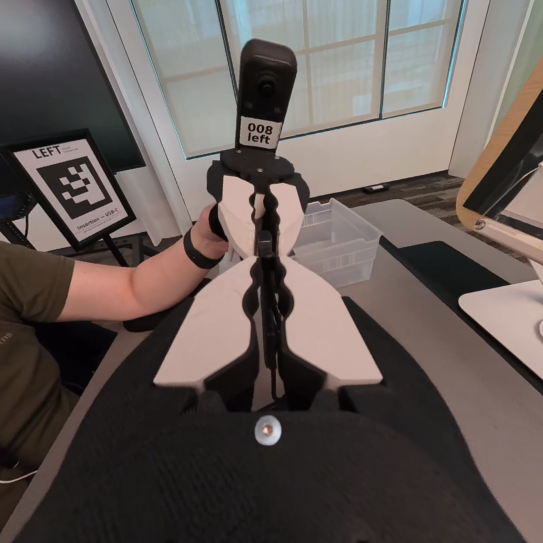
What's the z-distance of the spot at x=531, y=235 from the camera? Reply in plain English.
The estimated depth of the spot at x=531, y=235 from the camera is 0.238m.
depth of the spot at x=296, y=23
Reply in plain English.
The distance from the camera to the spot at x=296, y=23 is 2.120m.
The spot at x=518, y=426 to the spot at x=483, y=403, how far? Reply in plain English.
distance from the spot at x=518, y=426 to the spot at x=483, y=403 is roughly 0.028m
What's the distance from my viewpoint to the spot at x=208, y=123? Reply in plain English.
The spot at x=208, y=123 sits 2.452m from the camera.
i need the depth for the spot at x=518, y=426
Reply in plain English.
The spot at x=518, y=426 sits 0.226m from the camera.
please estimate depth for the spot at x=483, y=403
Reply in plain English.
The spot at x=483, y=403 appears at a camera distance of 0.246m.
